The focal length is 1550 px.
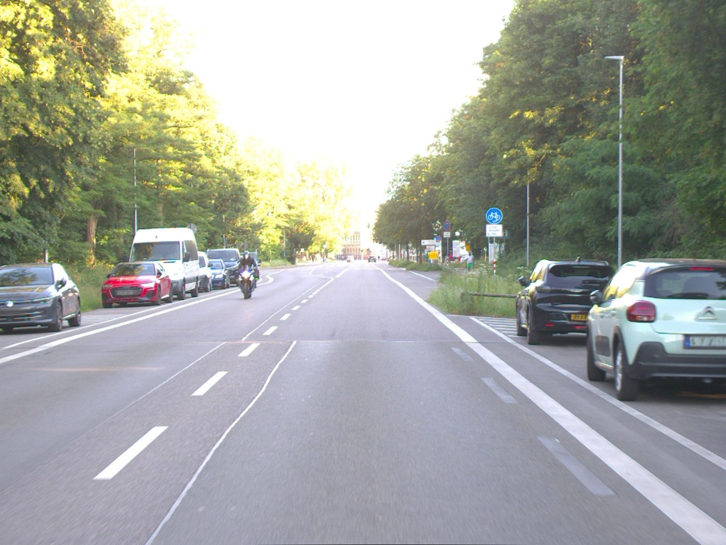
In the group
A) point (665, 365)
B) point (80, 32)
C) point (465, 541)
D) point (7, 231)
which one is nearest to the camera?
point (465, 541)

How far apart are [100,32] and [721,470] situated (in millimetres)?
48631

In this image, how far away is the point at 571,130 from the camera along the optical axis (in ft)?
238

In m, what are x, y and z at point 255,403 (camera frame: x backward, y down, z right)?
(-15.58, 1.30, -1.07)

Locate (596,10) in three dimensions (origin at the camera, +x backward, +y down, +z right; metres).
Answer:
(-70.30, -11.78, 10.57)

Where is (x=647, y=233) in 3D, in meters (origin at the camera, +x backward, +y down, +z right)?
(-67.63, -1.68, 12.38)

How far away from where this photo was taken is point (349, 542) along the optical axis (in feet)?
26.8

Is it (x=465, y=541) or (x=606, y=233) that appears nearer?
(x=465, y=541)

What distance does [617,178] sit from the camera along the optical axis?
212ft

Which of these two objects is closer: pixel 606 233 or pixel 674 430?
pixel 674 430

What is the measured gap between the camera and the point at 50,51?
55135mm

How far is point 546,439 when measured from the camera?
12679 millimetres

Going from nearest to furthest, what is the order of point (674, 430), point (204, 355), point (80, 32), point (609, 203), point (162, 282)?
point (674, 430)
point (204, 355)
point (162, 282)
point (80, 32)
point (609, 203)

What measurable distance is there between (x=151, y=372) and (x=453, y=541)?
1193 centimetres

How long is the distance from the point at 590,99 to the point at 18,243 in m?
27.2

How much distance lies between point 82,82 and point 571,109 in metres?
25.0

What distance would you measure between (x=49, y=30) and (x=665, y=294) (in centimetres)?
4245

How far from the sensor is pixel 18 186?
55.8m

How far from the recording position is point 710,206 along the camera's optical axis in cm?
4661

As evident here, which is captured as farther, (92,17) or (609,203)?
(609,203)

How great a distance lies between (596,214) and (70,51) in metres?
26.8

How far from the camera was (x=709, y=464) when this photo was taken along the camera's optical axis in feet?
37.1

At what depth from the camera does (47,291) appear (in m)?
32.0
